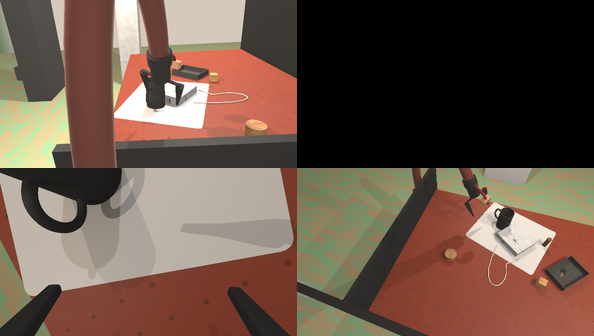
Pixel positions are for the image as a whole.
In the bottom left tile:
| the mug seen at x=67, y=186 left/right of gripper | Left. |
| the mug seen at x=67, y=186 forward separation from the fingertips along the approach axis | 0.07 meters. |
